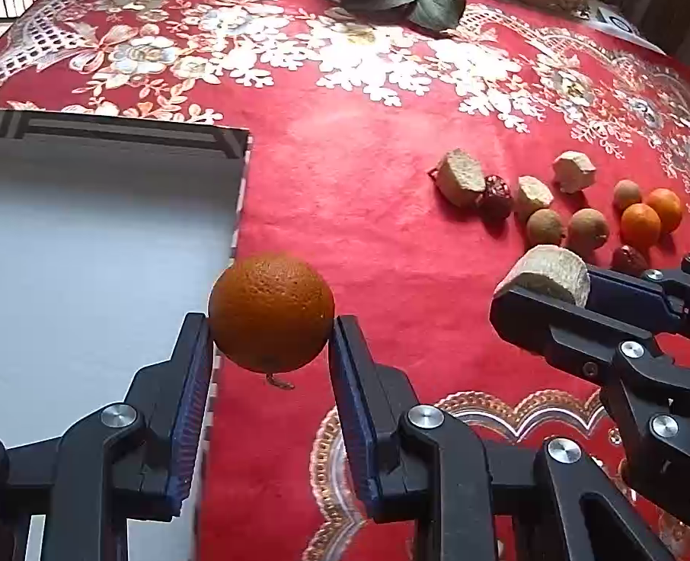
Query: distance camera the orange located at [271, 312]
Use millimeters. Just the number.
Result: 108
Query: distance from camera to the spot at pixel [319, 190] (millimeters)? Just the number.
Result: 256
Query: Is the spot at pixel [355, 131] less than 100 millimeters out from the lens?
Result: no
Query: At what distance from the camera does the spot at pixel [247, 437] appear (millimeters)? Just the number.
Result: 180
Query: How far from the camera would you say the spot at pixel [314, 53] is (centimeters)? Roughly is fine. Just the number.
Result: 33
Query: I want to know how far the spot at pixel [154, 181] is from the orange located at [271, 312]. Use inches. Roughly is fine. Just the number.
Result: 6
